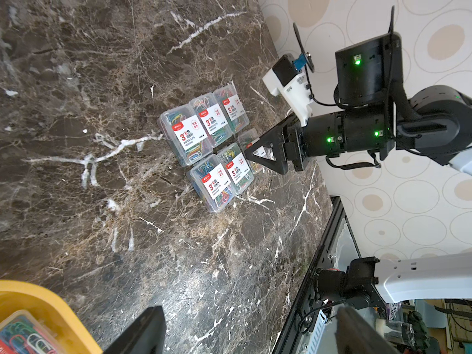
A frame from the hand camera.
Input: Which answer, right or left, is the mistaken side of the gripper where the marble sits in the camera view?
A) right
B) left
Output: A
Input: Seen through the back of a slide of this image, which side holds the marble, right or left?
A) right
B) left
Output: A
